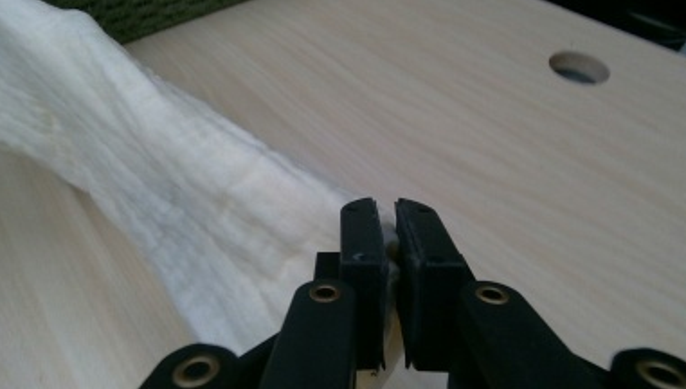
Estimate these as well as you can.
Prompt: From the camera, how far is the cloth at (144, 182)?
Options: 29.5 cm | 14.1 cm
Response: 14.1 cm

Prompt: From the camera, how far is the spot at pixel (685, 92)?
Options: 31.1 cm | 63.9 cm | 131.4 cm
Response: 31.1 cm

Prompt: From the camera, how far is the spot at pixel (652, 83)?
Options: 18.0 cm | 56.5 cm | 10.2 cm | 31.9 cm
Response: 31.9 cm

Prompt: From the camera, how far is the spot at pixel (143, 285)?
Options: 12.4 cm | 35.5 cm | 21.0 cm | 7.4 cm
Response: 21.0 cm

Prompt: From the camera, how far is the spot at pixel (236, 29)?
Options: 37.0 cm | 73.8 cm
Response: 37.0 cm

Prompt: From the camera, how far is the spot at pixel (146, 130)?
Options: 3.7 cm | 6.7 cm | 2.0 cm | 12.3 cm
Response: 12.3 cm

